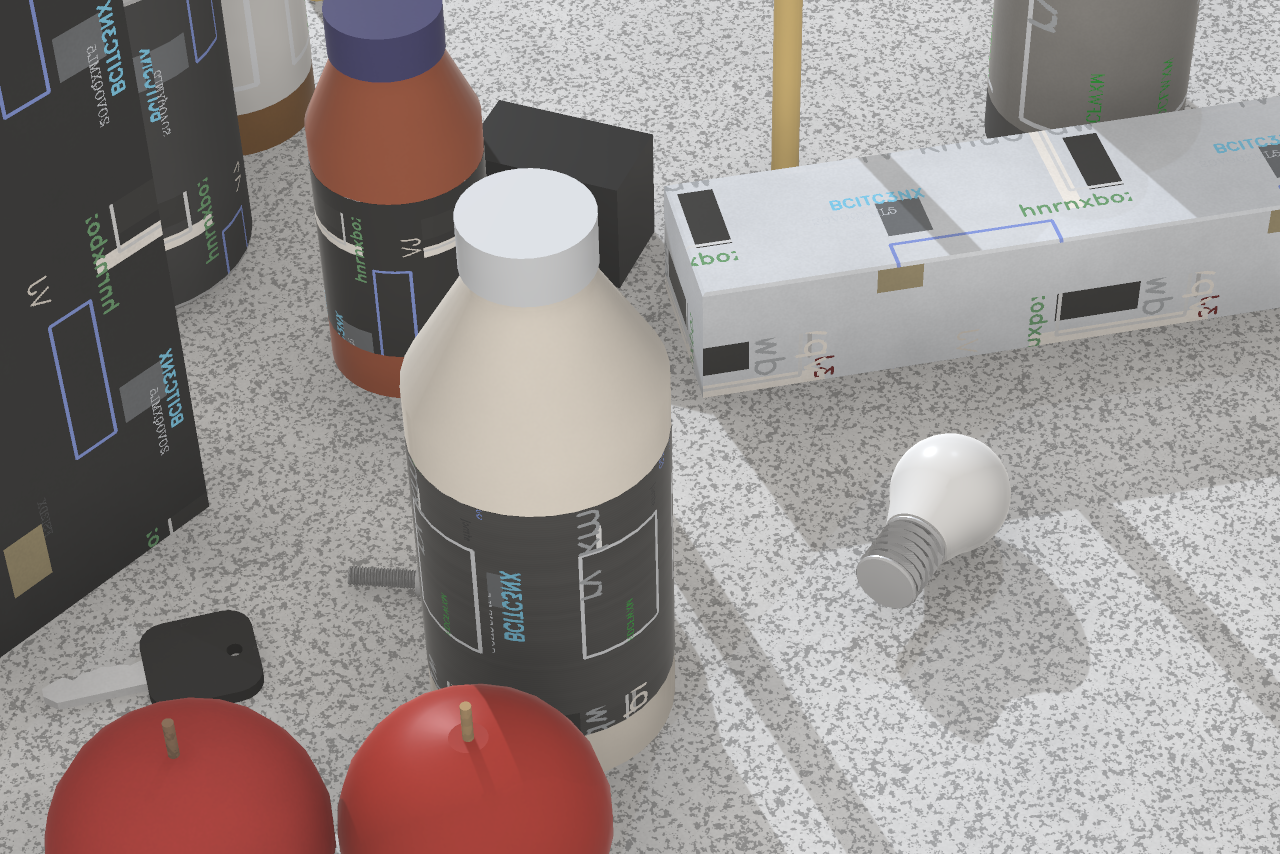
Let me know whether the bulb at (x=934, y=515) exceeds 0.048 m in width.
No.
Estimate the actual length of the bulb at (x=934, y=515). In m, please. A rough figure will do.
Around 0.05 m long.
